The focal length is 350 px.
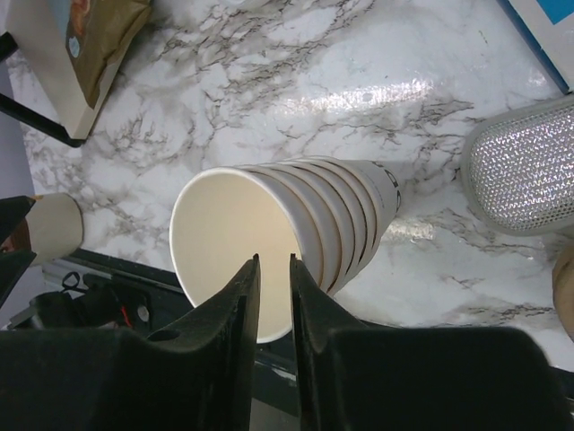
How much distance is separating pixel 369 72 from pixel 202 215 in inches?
8.13

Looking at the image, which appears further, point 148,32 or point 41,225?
point 41,225

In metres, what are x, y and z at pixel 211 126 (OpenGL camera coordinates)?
(-0.094, 0.110, -0.423)

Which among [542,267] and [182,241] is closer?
[182,241]

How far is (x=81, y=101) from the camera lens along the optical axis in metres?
0.51

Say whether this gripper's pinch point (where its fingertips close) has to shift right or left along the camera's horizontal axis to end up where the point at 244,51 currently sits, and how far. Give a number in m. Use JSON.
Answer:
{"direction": "left", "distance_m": 0.042}

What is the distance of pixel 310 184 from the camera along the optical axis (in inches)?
7.01

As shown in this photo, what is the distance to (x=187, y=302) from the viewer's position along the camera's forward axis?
1.738 feet

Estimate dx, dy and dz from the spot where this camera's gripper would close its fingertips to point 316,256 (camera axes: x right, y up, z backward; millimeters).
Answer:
(18, 2, -9)

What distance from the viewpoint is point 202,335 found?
0.07 meters

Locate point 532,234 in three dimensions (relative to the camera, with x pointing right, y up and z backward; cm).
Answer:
(18.1, -1.3, -25.9)

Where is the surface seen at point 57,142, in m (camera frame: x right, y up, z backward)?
(-0.420, 0.136, -0.632)

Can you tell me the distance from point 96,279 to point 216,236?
556 millimetres

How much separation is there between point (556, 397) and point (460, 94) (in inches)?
11.46

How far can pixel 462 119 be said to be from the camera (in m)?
0.28

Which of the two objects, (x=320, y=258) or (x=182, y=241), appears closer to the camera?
(x=320, y=258)

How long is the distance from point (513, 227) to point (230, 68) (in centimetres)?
31.7

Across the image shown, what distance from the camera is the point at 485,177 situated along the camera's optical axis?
26.4 cm

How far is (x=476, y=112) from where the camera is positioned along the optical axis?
27.2cm

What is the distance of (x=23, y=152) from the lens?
72.1cm

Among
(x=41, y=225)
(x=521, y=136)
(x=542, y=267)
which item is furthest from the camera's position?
(x=41, y=225)

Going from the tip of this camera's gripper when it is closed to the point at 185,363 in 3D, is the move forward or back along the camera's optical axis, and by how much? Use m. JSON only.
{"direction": "back", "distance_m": 0.103}

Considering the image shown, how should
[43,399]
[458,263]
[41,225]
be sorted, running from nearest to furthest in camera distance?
[43,399]
[458,263]
[41,225]

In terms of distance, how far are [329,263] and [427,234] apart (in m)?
0.18

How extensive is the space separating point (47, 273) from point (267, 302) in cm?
80.2

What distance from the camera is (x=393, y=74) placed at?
0.30 metres

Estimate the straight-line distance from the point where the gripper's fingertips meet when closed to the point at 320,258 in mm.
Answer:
24
